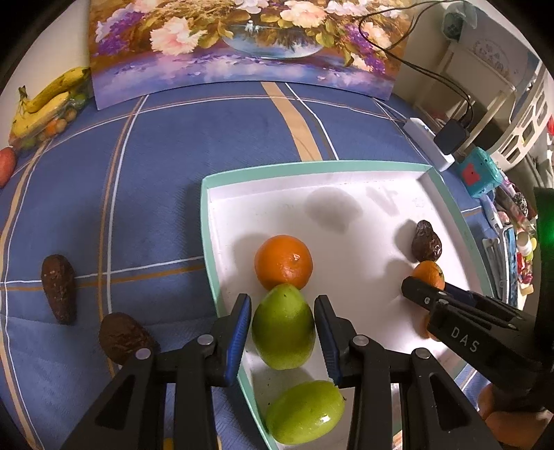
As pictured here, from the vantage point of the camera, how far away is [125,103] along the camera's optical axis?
0.700ft

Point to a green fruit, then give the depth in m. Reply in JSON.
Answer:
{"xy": [282, 325], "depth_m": 0.098}

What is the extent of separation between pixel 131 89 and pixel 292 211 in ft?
1.091

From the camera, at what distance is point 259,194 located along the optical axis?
17.9 centimetres

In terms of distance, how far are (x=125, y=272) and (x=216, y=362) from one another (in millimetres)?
119

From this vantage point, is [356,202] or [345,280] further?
[356,202]

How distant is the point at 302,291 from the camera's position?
0.153m

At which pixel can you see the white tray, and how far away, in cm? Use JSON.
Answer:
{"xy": [205, 222], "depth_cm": 13.3}

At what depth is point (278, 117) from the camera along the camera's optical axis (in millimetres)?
232

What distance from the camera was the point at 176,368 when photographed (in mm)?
62

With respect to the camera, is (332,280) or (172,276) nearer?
(172,276)

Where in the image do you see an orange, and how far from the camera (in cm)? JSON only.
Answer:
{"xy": [283, 261], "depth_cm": 12.7}

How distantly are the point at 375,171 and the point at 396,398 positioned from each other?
0.226 meters

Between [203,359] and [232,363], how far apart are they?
0.035ft

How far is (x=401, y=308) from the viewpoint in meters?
0.162

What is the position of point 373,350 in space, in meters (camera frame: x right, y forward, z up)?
(0.035, 0.068, -0.040)

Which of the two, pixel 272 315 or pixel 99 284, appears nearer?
pixel 272 315

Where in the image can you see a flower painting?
(242,45)

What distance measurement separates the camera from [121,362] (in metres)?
0.092

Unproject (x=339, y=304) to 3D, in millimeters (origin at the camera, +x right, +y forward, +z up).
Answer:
(45, 154, -47)

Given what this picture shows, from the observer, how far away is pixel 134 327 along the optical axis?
10.2 cm
